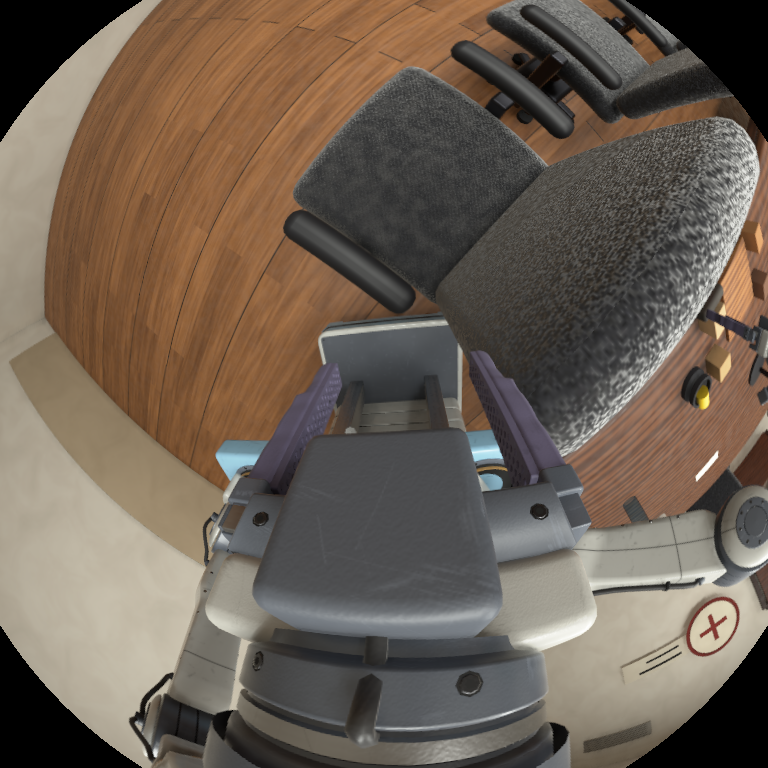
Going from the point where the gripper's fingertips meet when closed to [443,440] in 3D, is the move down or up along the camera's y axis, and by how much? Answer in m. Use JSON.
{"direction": "down", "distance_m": 0.019}

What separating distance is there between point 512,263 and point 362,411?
0.82 meters

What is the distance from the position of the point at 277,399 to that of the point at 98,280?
174.1 cm

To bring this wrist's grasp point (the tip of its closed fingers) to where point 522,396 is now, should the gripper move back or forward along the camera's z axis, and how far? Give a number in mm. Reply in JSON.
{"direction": "back", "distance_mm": 59}

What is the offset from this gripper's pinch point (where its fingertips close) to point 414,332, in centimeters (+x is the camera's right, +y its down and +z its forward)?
(10.0, -18.0, 82.4)

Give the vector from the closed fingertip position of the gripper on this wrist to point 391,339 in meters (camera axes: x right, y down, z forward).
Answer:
(0.016, -0.157, 0.843)

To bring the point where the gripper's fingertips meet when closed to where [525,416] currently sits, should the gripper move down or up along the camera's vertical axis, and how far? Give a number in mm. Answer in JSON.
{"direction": "down", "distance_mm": 22}

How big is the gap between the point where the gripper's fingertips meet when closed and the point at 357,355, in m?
0.90

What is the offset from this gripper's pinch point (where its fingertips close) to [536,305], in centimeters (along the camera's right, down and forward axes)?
(12.0, -5.9, 3.8)

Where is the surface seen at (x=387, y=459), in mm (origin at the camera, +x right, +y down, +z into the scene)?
(1, 13, 44)

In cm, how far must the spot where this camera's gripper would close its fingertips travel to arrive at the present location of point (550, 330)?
11.4

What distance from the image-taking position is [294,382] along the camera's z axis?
1.39 m

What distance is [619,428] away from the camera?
1.698 ft

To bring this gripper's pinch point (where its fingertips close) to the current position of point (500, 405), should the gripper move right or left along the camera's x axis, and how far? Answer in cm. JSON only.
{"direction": "right", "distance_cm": 3.6}

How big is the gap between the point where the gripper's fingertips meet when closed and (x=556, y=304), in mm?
136

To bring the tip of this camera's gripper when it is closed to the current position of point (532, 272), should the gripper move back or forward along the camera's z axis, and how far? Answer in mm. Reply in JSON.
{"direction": "forward", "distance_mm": 73}

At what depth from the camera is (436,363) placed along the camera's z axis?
1046 mm

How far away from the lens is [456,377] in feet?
3.51

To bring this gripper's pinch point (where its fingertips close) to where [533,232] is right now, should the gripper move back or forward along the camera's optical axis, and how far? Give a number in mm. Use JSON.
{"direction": "forward", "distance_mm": 125}

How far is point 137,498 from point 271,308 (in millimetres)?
1839
